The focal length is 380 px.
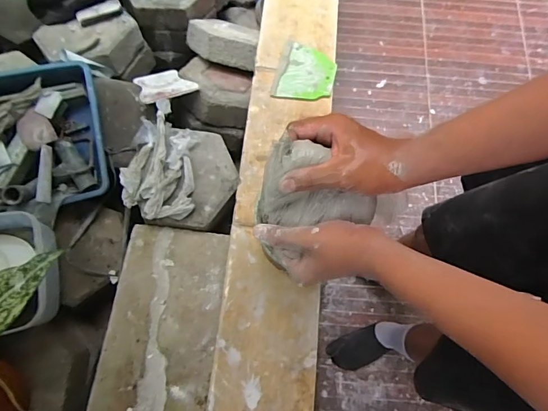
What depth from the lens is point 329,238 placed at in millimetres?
357

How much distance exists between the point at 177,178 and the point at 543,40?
1.547 m

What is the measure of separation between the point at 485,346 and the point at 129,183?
0.611 meters

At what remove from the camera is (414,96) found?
1.390 metres

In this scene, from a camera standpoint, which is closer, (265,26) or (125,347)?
(125,347)

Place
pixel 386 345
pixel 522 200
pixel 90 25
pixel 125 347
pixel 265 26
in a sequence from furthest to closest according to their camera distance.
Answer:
pixel 386 345 → pixel 90 25 → pixel 265 26 → pixel 125 347 → pixel 522 200

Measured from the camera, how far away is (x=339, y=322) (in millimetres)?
1147

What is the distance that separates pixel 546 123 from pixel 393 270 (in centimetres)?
16.6

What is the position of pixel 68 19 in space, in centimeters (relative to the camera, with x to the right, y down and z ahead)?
(-44.9, -40.7, 84.1)

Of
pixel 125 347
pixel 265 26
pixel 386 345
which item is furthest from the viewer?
pixel 386 345

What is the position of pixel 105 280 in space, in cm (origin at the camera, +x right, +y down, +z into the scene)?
(-31.4, 14.0, 71.9)

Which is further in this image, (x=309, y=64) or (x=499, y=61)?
(x=499, y=61)

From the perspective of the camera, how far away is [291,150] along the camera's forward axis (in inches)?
13.60

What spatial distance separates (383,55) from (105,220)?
116.8cm

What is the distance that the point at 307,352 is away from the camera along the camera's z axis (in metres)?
0.564

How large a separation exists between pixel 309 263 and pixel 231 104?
553 millimetres

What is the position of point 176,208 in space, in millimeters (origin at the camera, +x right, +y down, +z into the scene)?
(-179, 5, 706)

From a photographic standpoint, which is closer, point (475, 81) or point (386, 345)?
point (386, 345)

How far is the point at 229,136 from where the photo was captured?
88.2cm

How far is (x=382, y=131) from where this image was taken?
1.363 m

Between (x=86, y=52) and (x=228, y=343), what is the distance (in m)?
0.647

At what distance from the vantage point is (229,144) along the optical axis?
90.1cm

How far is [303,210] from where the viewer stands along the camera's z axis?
0.368m
